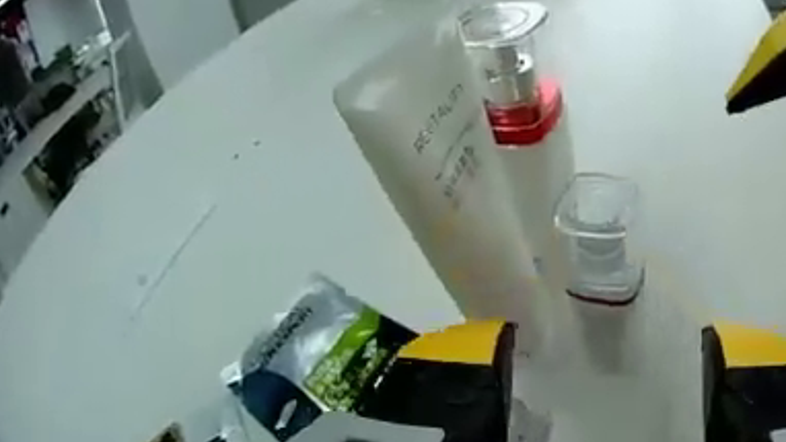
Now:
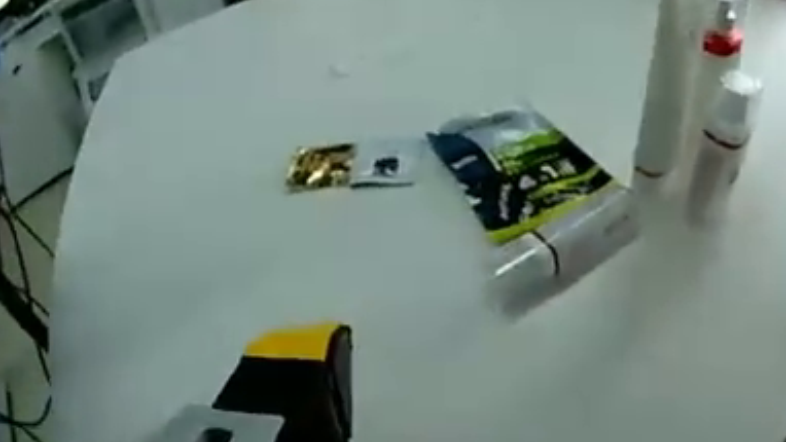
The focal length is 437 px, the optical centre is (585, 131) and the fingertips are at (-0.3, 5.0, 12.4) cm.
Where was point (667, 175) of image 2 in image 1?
[542, 336]
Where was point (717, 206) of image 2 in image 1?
[632, 348]
